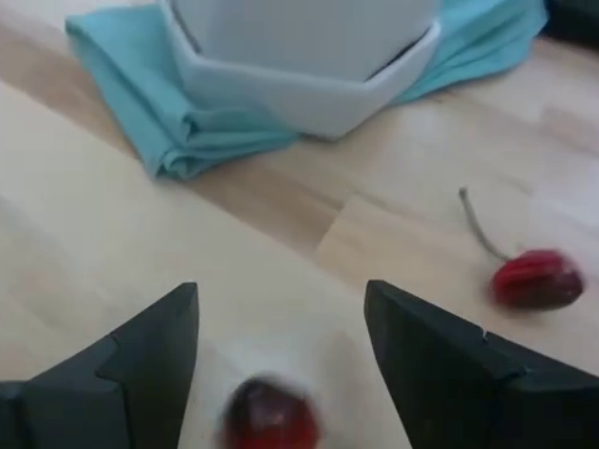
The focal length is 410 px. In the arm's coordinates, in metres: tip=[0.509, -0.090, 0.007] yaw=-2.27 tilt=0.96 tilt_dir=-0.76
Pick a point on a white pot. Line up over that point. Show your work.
White pot: at (320, 38)
Going straight down, the gripper lands at: (273, 325)
Offset right in the picture ≈ 0.013 m
Offset up in the picture ≈ 0.087 m
Picture right, in the arm's axes = (cos(yaw), sin(yaw)) = (cos(-2.27), sin(-2.27)) = (-0.644, -0.765)
Picture up, in the arm's axes = (-sin(yaw), cos(yaw)) = (0.765, -0.644)
Move = offset right × picture right + offset up × picture up = 0.013 × (-0.644, -0.765) + 0.087 × (0.765, -0.644) = (0.058, -0.066) m
Goal = tip + move = (0.509, -0.090) + (0.058, -0.066) = (0.567, -0.156) m
Length of the move = √(0.058² + (-0.066)²) = 0.088 m
Lined up already (within 0.02 m)? 0.088 ≥ 0.02, so no
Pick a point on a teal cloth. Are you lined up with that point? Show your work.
Teal cloth: at (186, 136)
Going straight down, the gripper lands at: (273, 325)
Offset right in the picture ≈ -0.032 m
Offset up in the picture ≈ 0.061 m
Picture right, in the arm's axes = (cos(yaw), sin(yaw)) = (cos(-2.27), sin(-2.27)) = (-0.644, -0.765)
Picture up, in the arm's axes = (-sin(yaw), cos(yaw)) = (0.765, -0.644)
Move = offset right × picture right + offset up × picture up = -0.032 × (-0.644, -0.765) + 0.061 × (0.765, -0.644) = (0.067, -0.015) m
Goal = tip + move = (0.509, -0.090) + (0.067, -0.015) = (0.576, -0.105) m
Length of the move = √(0.067² + (-0.015)²) = 0.069 m
Lined up (within 0.02 m)? 0.069 ≥ 0.02, so no
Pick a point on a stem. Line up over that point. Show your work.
Stem: at (483, 238)
Going straight down, the gripper lands at: (273, 325)
Offset right in the picture ≈ 0.081 m
Offset up in the picture ≈ 0.037 m
Picture right, in the arm's axes = (cos(yaw), sin(yaw)) = (cos(-2.27), sin(-2.27)) = (-0.644, -0.765)
Picture up, in the arm's axes = (-sin(yaw), cos(yaw)) = (0.765, -0.644)
Move = offset right × picture right + offset up × picture up = 0.081 × (-0.644, -0.765) + 0.037 × (0.765, -0.644) = (-0.024, -0.086) m
Goal = tip + move = (0.509, -0.090) + (-0.024, -0.086) = (0.485, -0.176) m
Length of the move = √((-0.024)² + (-0.086)²) = 0.089 m
Lined up already (within 0.02 m)? 0.089 ≥ 0.02, so no
